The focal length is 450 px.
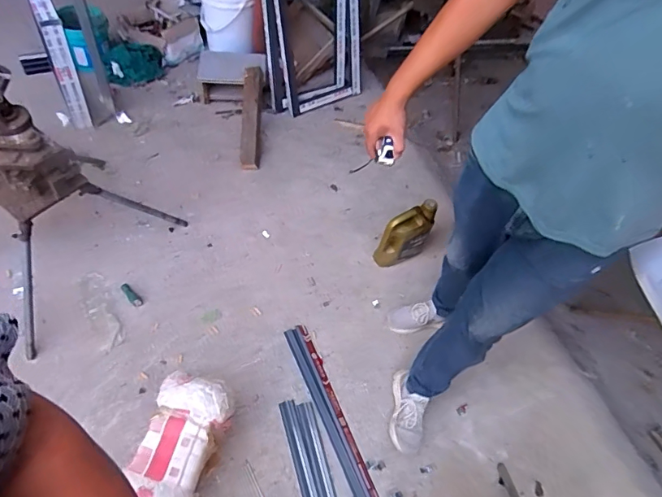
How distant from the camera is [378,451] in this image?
1.367m

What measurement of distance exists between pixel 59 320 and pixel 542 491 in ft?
5.194

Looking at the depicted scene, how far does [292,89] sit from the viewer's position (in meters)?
2.159

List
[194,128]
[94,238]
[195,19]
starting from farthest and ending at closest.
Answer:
[195,19] → [194,128] → [94,238]

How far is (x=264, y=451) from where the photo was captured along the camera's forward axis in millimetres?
1321

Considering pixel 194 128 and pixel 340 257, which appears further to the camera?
pixel 194 128

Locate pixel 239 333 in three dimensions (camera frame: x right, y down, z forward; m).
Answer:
(-0.311, 0.289, 1.512)

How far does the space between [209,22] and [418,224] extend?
146.3cm

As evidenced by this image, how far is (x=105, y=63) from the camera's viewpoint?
2.015m

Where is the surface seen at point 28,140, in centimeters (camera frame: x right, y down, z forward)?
(-78.9, -28.1, 115.0)

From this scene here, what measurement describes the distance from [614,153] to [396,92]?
1.316ft

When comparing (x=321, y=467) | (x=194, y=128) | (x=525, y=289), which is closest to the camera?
(x=525, y=289)

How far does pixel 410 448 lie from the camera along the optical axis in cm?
134.2

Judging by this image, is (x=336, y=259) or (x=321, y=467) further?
(x=336, y=259)

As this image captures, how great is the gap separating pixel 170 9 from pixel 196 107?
22.41 inches

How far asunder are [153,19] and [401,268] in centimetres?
174.2

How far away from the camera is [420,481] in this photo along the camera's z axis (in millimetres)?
1337

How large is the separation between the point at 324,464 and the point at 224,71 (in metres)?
1.686

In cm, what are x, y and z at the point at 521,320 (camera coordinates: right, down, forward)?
(42.0, 16.1, 102.6)

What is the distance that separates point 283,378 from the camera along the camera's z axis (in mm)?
1448

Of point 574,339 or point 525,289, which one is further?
point 574,339

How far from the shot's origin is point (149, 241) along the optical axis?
1642 millimetres

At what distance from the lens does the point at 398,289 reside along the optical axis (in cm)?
167.2
